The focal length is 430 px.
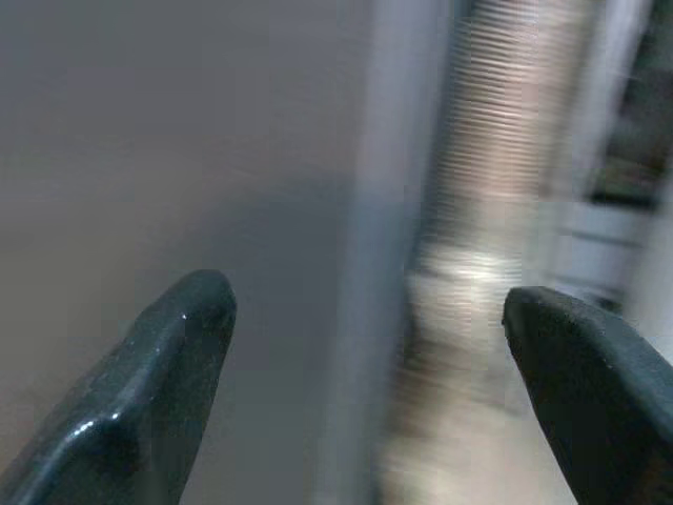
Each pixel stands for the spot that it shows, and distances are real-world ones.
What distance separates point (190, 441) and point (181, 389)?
0.57 inches

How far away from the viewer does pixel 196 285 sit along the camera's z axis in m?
0.085

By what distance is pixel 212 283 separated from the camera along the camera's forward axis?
0.088 metres

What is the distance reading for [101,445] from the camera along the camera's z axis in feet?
0.179

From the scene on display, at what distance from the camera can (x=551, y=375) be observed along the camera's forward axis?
0.080 meters

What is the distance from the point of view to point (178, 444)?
0.070m

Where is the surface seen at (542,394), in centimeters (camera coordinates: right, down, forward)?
(4.0, 2.7, 8.3)

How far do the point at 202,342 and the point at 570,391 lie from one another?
66mm

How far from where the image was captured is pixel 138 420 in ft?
0.185

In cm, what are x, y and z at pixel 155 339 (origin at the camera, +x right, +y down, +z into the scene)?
(-2.9, 1.3, 6.7)

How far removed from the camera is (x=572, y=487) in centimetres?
7.0

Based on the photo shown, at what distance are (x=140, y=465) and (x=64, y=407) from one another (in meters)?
0.013

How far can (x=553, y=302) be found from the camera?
0.269ft

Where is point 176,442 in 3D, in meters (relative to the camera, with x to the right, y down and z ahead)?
(-0.026, 0.031, 0.069)

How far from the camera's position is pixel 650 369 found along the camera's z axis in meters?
0.062

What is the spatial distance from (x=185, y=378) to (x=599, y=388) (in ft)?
0.215
